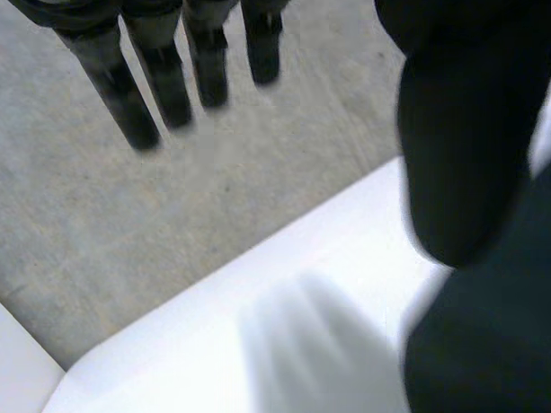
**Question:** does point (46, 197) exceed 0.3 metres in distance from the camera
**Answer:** Yes.

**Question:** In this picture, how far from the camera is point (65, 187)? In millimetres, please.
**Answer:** Approx. 491 millimetres.

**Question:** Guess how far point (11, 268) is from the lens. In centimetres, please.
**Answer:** Approx. 49.9 centimetres.

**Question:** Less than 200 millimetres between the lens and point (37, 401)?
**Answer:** No.

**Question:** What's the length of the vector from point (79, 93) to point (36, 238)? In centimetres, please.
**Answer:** Approx. 21.4 centimetres.

